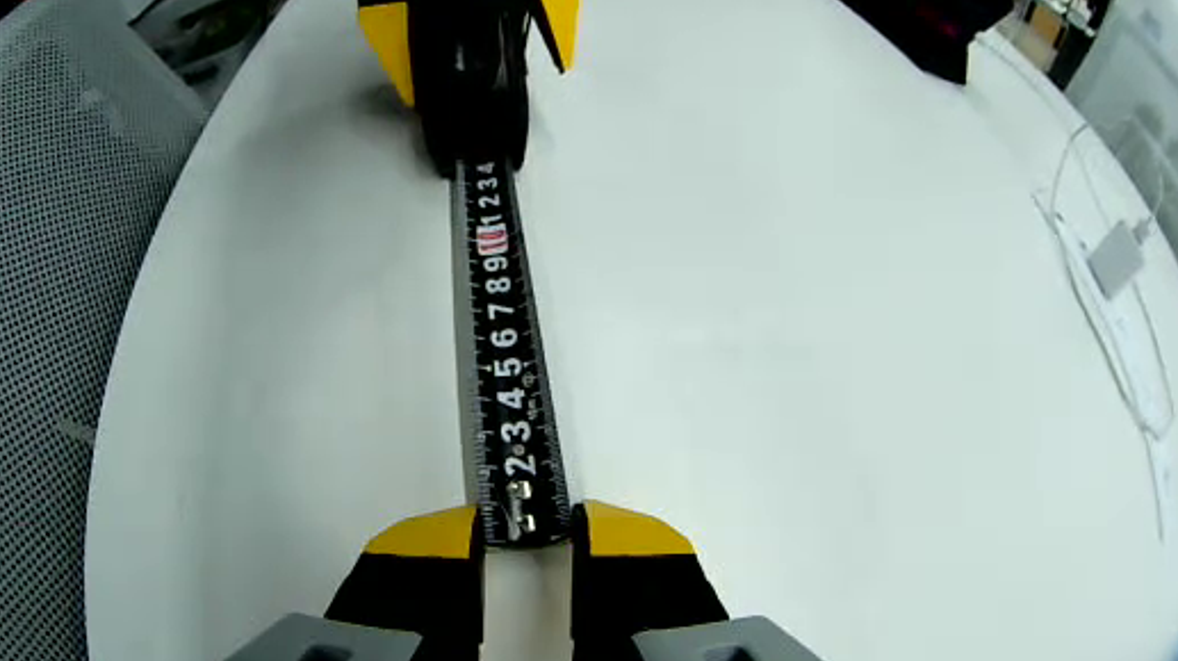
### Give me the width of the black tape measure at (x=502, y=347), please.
2.6 centimetres

